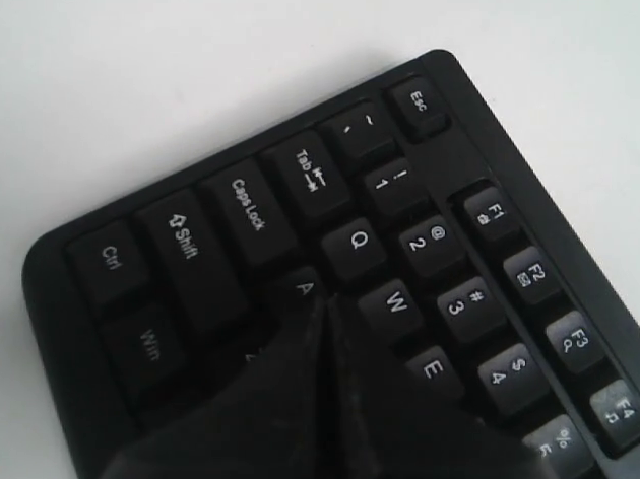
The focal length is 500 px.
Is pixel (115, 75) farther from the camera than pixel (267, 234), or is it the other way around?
Pixel (115, 75)
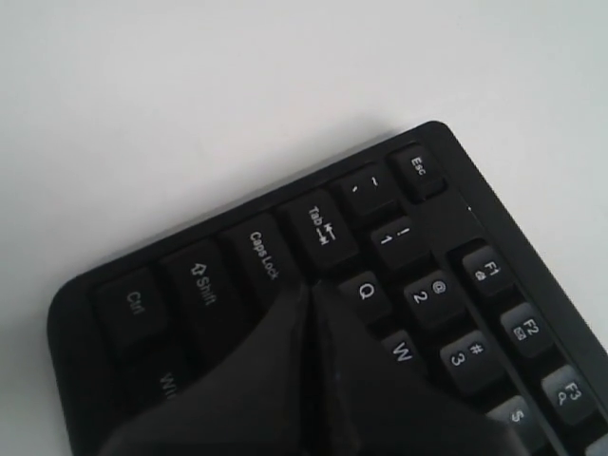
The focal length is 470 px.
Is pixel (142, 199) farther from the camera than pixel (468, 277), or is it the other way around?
Pixel (142, 199)
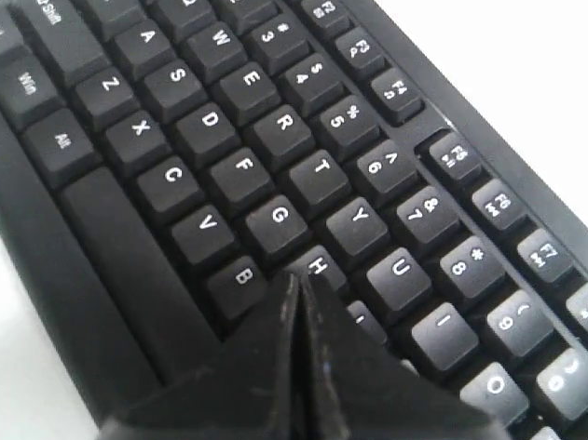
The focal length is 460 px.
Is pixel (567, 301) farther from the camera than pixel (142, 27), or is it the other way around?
Pixel (142, 27)
